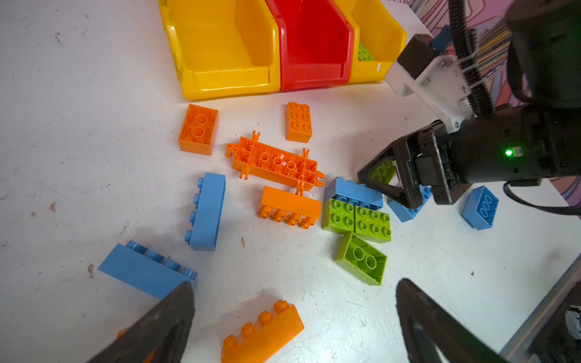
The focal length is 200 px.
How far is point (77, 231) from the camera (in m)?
0.17
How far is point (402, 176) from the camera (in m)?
0.20
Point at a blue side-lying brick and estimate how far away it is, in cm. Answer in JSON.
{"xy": [132, 263], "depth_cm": 15.3}
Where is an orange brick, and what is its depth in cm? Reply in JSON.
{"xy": [196, 138], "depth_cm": 21.9}
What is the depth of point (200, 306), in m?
0.18
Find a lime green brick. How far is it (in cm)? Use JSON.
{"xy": [358, 257], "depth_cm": 22.5}
